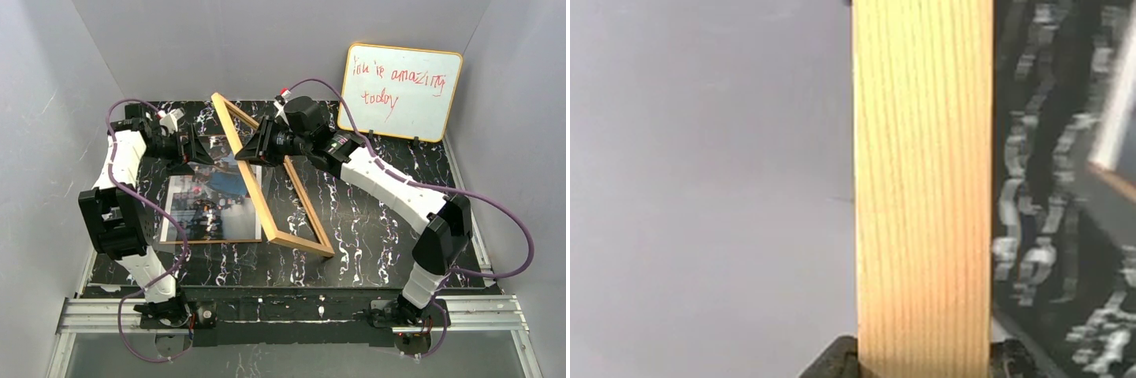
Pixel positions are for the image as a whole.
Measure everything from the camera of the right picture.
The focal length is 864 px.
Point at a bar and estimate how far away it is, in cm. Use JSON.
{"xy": [922, 67], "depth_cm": 11.6}
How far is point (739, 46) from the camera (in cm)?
61.4
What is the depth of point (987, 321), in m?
0.126
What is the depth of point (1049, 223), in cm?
57.9
